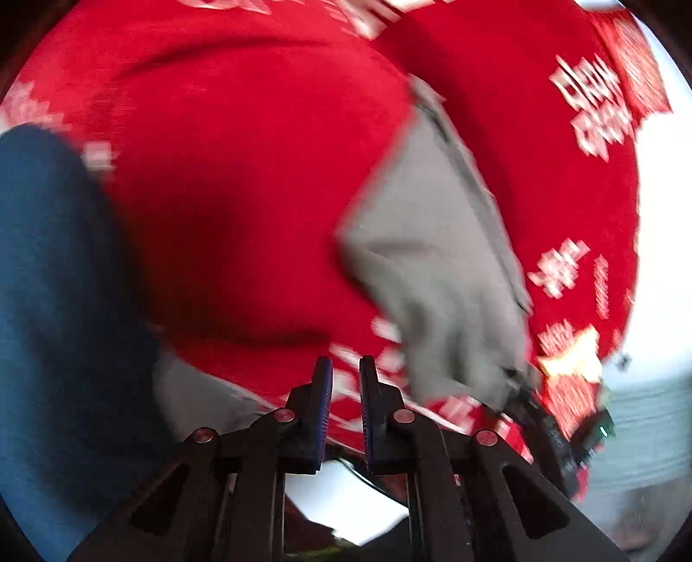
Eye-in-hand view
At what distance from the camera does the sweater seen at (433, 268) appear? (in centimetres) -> 19 cm from the camera.
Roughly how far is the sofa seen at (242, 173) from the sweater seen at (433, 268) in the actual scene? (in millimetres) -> Best guess: 141 mm.
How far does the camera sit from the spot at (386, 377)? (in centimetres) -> I'd say 18 cm.
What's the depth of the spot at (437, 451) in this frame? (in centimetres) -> Depth: 6 cm.
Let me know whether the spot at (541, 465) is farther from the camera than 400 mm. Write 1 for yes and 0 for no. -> 0
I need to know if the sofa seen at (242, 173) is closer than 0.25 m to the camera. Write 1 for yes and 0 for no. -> 1
